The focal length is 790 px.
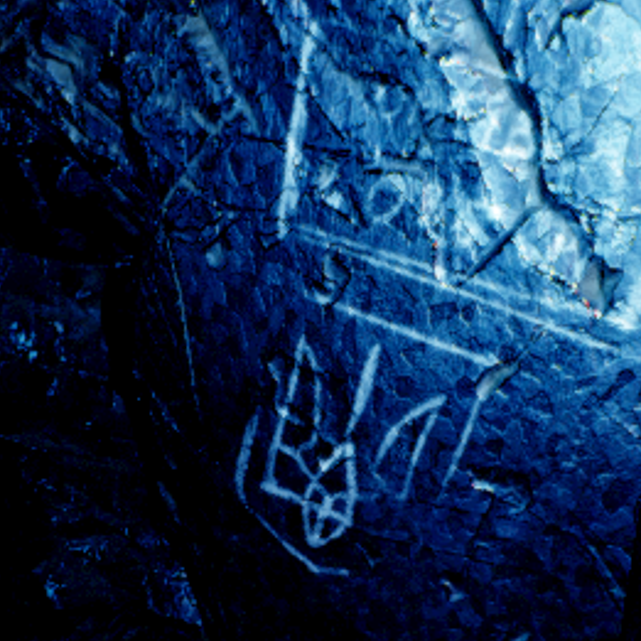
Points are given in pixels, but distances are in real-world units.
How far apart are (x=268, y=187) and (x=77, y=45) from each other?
877 millimetres

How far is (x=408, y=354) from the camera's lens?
2.85m

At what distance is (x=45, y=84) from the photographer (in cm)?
315

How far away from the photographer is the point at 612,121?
243cm

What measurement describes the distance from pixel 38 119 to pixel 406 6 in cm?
153

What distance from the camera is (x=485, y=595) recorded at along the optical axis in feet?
9.90

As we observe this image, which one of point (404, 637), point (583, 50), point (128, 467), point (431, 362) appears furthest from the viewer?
point (128, 467)

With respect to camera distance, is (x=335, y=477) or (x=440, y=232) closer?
(x=440, y=232)

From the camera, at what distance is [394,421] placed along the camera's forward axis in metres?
2.94

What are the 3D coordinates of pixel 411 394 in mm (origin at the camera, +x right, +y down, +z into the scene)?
(336, 288, 2883)

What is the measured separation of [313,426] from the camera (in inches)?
121

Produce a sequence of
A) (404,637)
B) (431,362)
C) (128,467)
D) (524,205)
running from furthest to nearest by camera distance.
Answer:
(128,467) → (404,637) → (431,362) → (524,205)

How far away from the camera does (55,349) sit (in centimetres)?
441

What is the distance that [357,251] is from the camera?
2.82 meters

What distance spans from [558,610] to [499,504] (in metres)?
0.51

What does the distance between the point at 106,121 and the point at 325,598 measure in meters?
2.09

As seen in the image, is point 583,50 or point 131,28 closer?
point 583,50

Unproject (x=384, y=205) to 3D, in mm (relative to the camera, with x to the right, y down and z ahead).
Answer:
(216, -351, 2740)

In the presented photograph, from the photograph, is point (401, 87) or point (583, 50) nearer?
point (583, 50)

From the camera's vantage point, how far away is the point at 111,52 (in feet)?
9.82

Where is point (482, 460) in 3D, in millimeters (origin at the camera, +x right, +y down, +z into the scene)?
(602, 529, 2849)

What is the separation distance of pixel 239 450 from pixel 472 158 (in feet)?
4.78

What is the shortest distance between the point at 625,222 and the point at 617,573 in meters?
1.27
